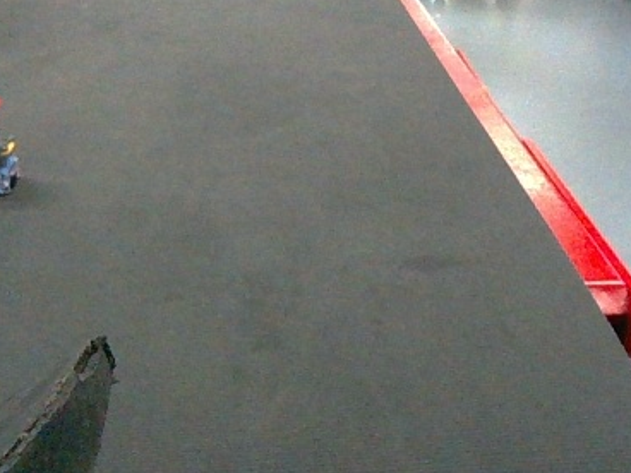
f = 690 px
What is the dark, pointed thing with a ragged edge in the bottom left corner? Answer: It looks like the worn tip of the gripper's finger.
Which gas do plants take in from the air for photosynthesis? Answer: Carbon dioxide
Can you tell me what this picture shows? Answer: It shows a mostly bare dark grey surface with a bright red edge on the right, a small colourful object partly cut off at the left, and a worn, pointed gripper tip in the lower left corner.
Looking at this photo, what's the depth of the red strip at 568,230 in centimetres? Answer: 53.6 cm.
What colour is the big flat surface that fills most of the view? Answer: It is dark grey.
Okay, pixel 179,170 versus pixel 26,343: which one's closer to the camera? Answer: Pixel 26,343.
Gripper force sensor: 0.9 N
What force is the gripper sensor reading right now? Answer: 0.9 N
